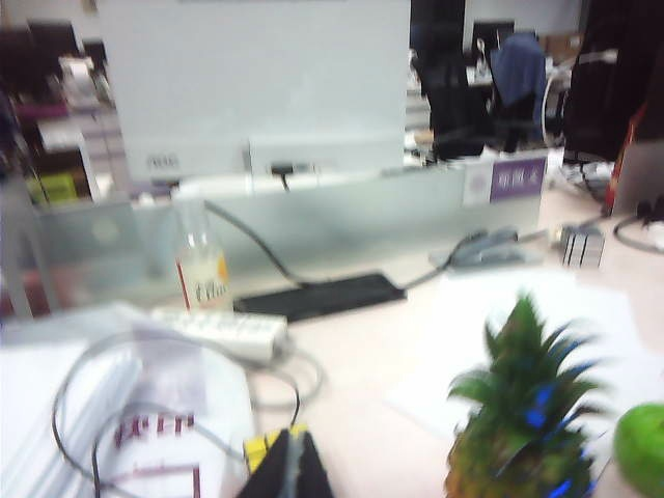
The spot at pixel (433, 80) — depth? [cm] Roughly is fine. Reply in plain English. The depth at the spot at pixel (433, 80) is 247 cm.
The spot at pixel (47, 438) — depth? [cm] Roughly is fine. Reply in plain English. The depth at the spot at pixel (47, 438) is 38 cm.
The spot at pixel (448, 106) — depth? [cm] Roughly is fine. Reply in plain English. The depth at the spot at pixel (448, 106) is 250 cm.
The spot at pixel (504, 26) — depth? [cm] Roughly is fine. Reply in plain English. The depth at the spot at pixel (504, 26) is 537 cm.
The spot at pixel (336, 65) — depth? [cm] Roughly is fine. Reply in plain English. The depth at the spot at pixel (336, 65) is 86 cm.
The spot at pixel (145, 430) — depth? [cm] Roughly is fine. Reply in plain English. The depth at the spot at pixel (145, 430) is 45 cm.
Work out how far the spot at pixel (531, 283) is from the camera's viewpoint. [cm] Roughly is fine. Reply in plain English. The camera sees the spot at pixel (531, 283) at a depth of 78 cm.
